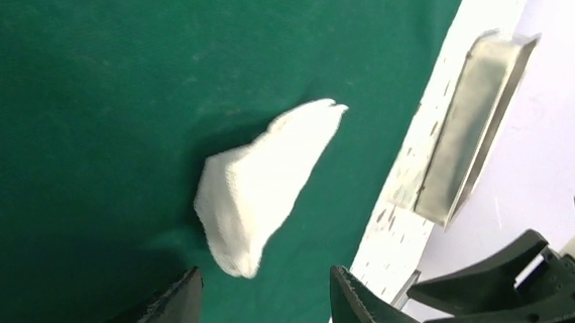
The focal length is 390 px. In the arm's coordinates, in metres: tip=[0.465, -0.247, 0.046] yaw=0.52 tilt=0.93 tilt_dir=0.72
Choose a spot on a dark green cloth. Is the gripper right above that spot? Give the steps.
Dark green cloth: pixel (112, 72)
Going straight down, the gripper lands at: (255, 262)
Offset right in the picture ≈ -0.027 m
Offset up in the picture ≈ 0.078 m
Picture right, in the arm's axes = (cos(yaw), sin(yaw)) = (cos(0.52), sin(0.52)) = (0.868, 0.497)
Picture up, in the arm's axes = (-sin(yaw), cos(yaw)) = (-0.497, 0.868)
Move = offset right × picture right + offset up × picture up = -0.027 × (0.868, 0.497) + 0.078 × (-0.497, 0.868) = (-0.062, 0.054) m
Goal = tip + move = (0.465, -0.247) + (-0.062, 0.054) = (0.403, -0.193) m
Length of the move = √((-0.062)² + 0.054²) = 0.082 m
Lined up (within 0.02 m)? 0.082 ≥ 0.02, so no
